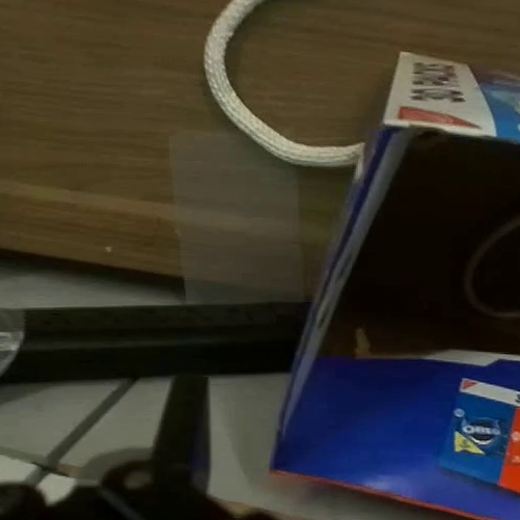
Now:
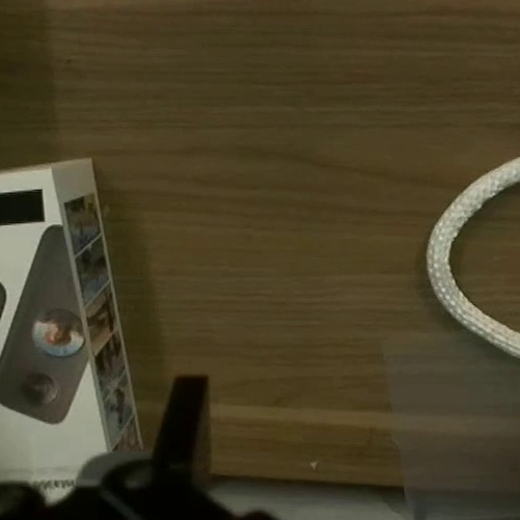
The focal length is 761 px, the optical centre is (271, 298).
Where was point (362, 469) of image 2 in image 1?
[147, 256]
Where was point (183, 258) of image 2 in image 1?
[3, 41]
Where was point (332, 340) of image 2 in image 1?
[126, 131]
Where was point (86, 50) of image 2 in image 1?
out of view
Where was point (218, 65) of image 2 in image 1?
out of view
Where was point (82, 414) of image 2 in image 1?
out of view
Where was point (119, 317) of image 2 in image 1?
out of view
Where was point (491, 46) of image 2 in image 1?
out of view
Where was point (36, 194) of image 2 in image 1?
out of view
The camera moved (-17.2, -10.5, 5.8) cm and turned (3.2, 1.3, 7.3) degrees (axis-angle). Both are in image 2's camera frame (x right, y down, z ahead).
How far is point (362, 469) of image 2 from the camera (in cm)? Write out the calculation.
Same point in image 1: (147, 256)
Lens distortion: small
Corrected for the turn = (147, 256) rotated by (-3.2, -1.3, -7.3) degrees = (128, 316)
Disparity in x = 128 - 362 = -234 px
Pixels from centre = 128 - 271 = -143 px
Depth = (focal length * move right - pixels from centre * move ahead) / disparity = (761 * (-17.2) - (-143) * 5.8) / (-234) = (-13089.2 - (-829.4)) / (-234) = -12259.8 / (-234) = 52.4 cm
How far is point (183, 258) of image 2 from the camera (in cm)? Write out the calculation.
Same point in image 1: (3, 41)
Lens distortion: small
Corrected for the turn = (3, 41) rotated by (-3.2, -1.3, -7.3) degrees = (-40, 122)
Disparity in x = -40 - 183 = -223 px
Pixels from centre = -40 - 271 = -311 px
Depth = (focal length * move right - pixels from centre * move ahead) / disparity = (761 * (-17.2) - (-311) * 5.8) / (-223) = (-13089.2 - (-1803.8)) / (-223) = -11285.4 / (-223) = 50.6 cm
